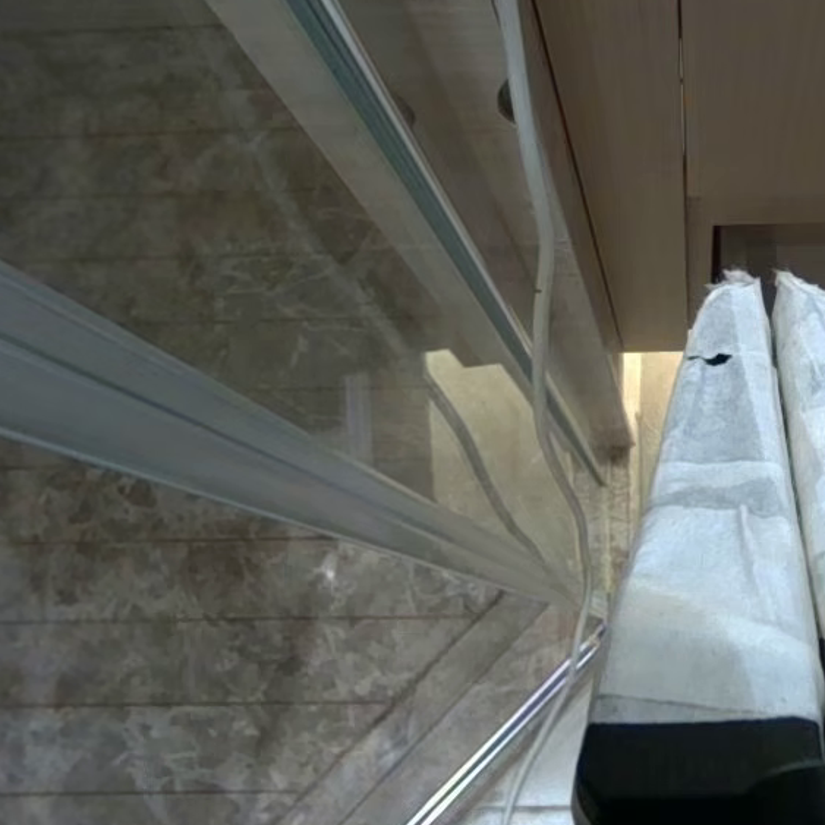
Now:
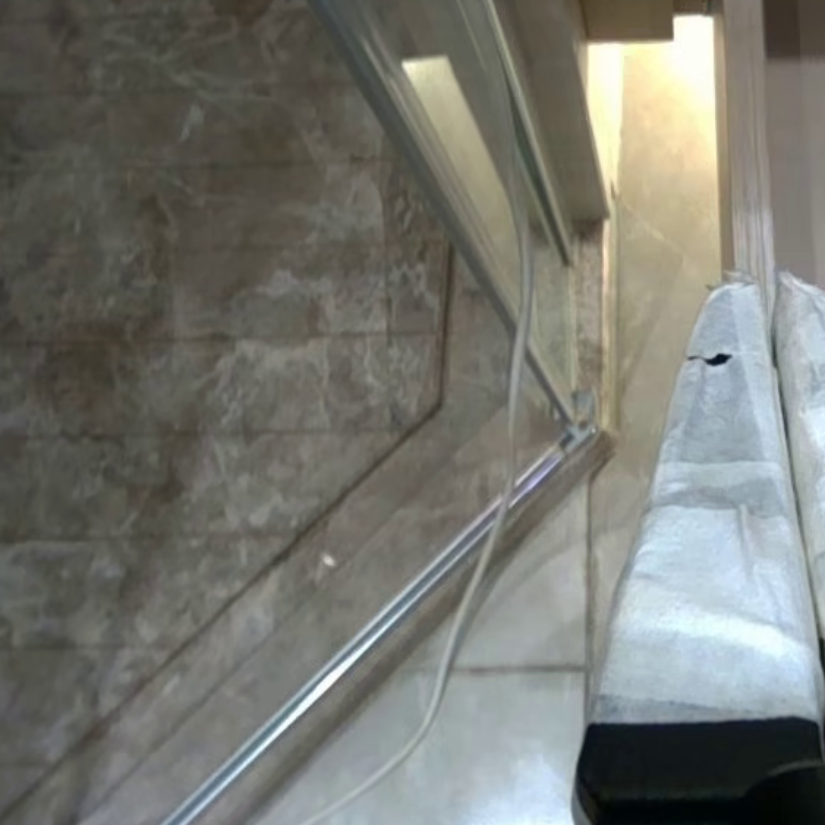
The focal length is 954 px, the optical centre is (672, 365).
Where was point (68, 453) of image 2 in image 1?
[211, 634]
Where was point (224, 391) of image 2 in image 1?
[331, 583]
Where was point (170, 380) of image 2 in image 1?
[287, 573]
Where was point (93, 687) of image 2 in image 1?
out of view
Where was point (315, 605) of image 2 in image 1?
[411, 763]
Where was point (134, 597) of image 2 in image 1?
[267, 752]
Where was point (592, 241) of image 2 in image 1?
[621, 463]
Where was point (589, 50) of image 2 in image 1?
[617, 355]
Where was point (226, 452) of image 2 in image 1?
[334, 633]
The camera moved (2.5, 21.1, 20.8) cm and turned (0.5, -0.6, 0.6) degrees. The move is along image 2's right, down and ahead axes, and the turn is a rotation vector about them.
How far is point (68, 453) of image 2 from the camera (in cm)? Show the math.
Same point in image 1: (211, 634)
Lens distortion: small
With the camera's turn undone = (211, 634) rotated by (-0.5, 0.6, -0.6) degrees = (225, 646)
Parallax in y = 646 - 453 = 193 px
Pixels from centre = 646 - 365 = 281 px
Depth = (focal length × move down - pixels from centre × move ahead) / parallax = (954 × 21.1 - 281 × 20.8) / 193 = (20129.4 - 5844.8) / 193 = 14284.6 / 193 = 74.0 cm
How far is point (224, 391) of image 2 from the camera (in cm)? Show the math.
Same point in image 1: (331, 583)
Lens distortion: small
With the camera's turn undone = (331, 583) rotated by (-0.5, 0.6, -0.6) degrees = (344, 594)
Parallax in y = 594 - 391 = 203 px
Pixels from centre = 594 - 365 = 229 px
Depth = (focal length × move down - pixels from centre × move ahead) / parallax = (954 × 21.1 - 229 × 20.8) / 203 = (20129.4 - 4763.2) / 203 = 15366.2 / 203 = 75.7 cm
